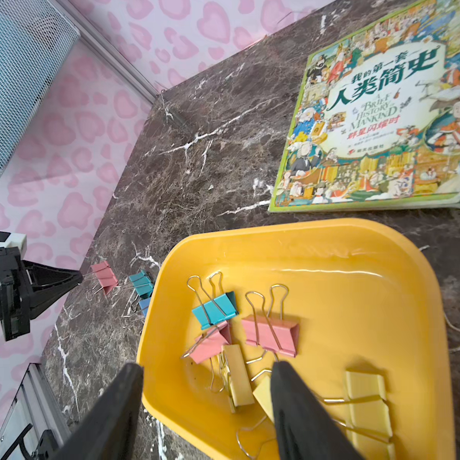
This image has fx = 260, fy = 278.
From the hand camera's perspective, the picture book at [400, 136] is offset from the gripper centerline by six centimetres up.
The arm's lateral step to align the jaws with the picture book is eighteen centimetres right.
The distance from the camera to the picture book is twenty-three centimetres.
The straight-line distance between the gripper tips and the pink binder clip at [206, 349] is nineteen centimetres.
